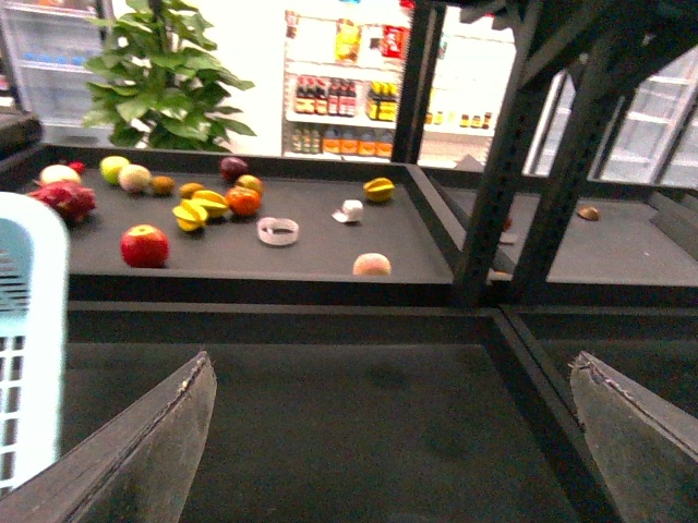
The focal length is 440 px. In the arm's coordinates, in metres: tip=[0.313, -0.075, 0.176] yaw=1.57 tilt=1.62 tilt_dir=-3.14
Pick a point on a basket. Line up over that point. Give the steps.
Basket: pixel (33, 231)
Going straight down, the gripper lands: below the picture
Gap right in the picture ~ -0.197 m
Gap up in the picture ~ 0.164 m
Picture right, in the arm's axes = (cos(yaw), sin(yaw)) = (cos(1.57), sin(1.57)) = (0.001, 1.000)
Picture up, in the arm's axes = (-sin(yaw), cos(yaw)) = (-1.000, 0.001)
Move = gap right * picture right + gap up * picture up = -0.197 * (0.001, 1.000) + 0.164 * (-1.000, 0.001) = (-0.164, -0.197) m
New position = tip + move = (0.313, -0.075) + (-0.164, -0.197) = (0.149, -0.272) m
Distance to move = sqrt((-0.164)**2 + (-0.197)**2) = 0.256 m
Lined up before the move (within 0.02 m)? 0.256 >= 0.02, so no
